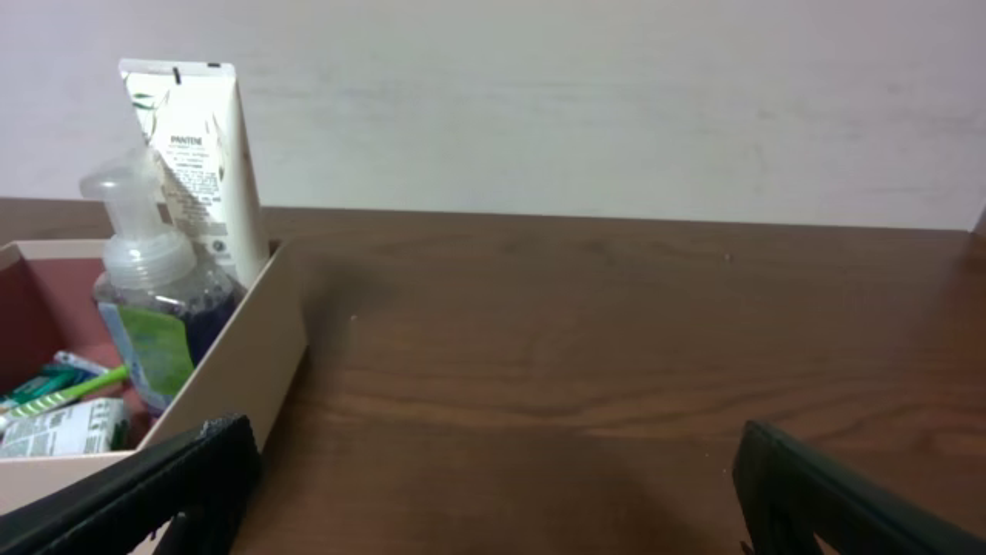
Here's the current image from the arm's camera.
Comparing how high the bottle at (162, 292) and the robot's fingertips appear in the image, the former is higher.
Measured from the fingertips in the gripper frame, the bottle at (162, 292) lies 178 millimeters to the left, 49 millimeters down and 168 millimeters forward.
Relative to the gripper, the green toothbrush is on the left.
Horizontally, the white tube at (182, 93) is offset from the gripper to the left.
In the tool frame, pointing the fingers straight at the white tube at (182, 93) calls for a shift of 172 millimeters to the left and 49 millimeters up.
